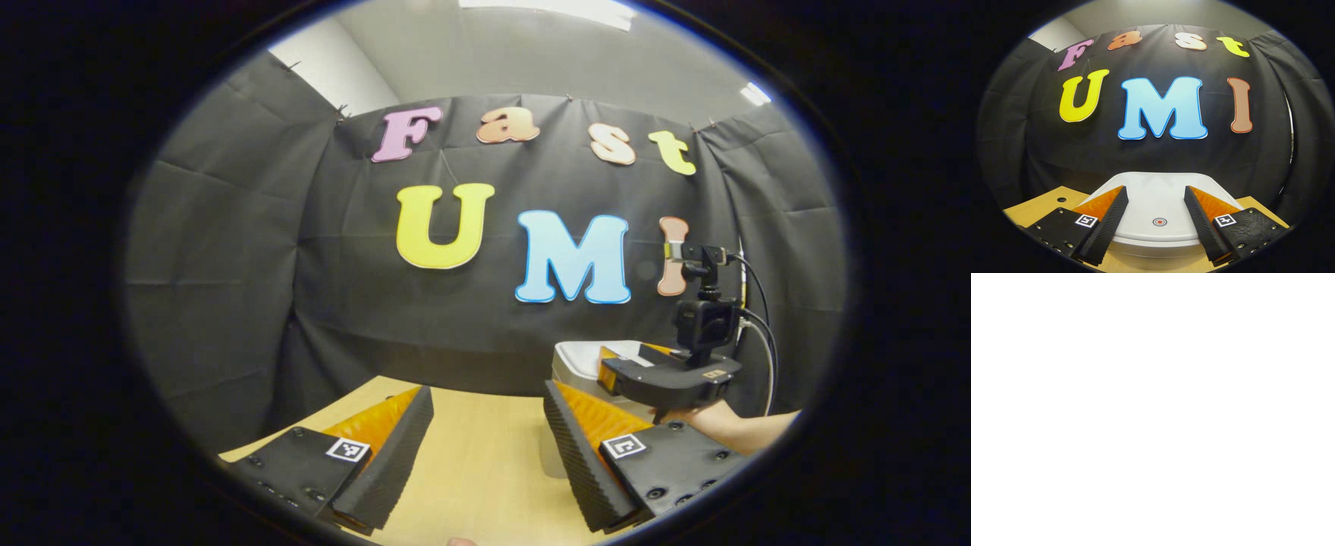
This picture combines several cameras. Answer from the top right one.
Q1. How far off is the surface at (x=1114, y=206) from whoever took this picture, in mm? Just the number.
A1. 96

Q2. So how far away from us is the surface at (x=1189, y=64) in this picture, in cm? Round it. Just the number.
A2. 44

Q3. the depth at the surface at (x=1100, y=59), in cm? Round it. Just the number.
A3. 49

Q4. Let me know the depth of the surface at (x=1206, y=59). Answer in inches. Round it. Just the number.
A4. 17

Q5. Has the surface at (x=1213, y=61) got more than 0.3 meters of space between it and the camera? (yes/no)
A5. yes

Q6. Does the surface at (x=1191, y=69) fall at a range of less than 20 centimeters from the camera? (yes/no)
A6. no

